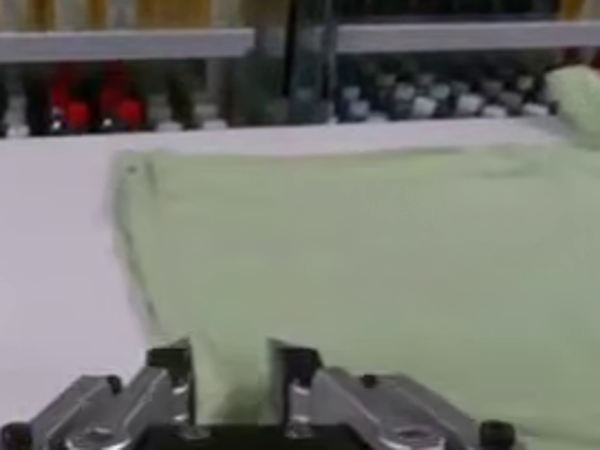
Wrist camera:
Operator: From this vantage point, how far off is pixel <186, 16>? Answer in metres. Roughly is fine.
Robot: approximately 0.99 meters
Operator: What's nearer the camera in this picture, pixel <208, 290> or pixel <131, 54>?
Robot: pixel <208, 290>
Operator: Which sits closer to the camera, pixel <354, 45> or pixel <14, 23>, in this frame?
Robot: pixel <14, 23>
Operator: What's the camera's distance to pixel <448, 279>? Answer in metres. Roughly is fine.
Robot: approximately 0.38 meters
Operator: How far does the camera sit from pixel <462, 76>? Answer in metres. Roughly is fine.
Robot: approximately 1.41 meters
